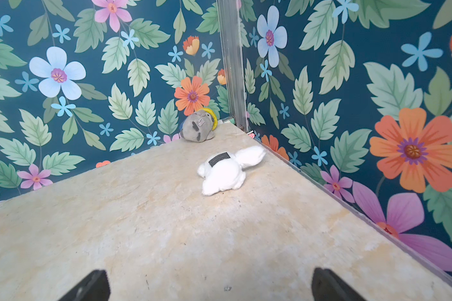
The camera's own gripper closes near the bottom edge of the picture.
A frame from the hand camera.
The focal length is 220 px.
### tool tip to the small white plush at (228, 170), distance please
Give it in centimetres. Round it. Don't use digits.
Twenty-three centimetres

### In the approach direction, what's the distance between the fingertips and the grey toy at (199, 125) (centimetres)? Round it. Don't use digits.
Thirty-eight centimetres

